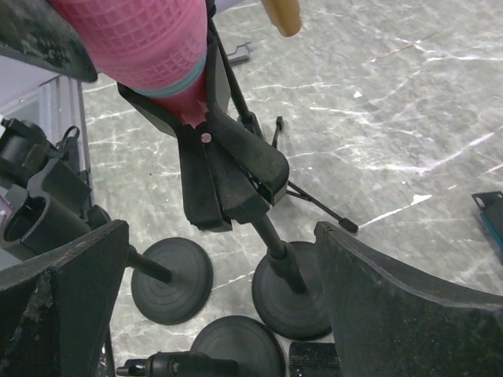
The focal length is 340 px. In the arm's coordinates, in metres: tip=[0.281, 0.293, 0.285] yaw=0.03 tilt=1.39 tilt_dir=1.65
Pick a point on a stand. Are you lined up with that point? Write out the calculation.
Stand: at (235, 349)
Where the gripper would land, going straight down: (294, 318)
Offset right in the picture ≈ -0.067 m
Offset up in the picture ≈ -0.030 m
Picture right, in the arm's axes = (cos(yaw), sin(yaw)) = (cos(0.03), sin(0.03)) = (1.000, 0.030)
Picture up, in the arm's axes = (-sin(yaw), cos(yaw)) = (-0.030, 1.000)
Move = offset right · picture right + offset up · picture up = -0.067 · (1.000, 0.030) + (-0.030) · (-0.030, 1.000) = (-0.066, -0.032) m
Goal = tip + move = (0.281, 0.293) + (-0.066, -0.032) = (0.215, 0.261) m
Distance to move = √((-0.066)² + (-0.032)²) = 0.073 m
Lined up (within 0.02 m)? 0.073 ≥ 0.02, so no
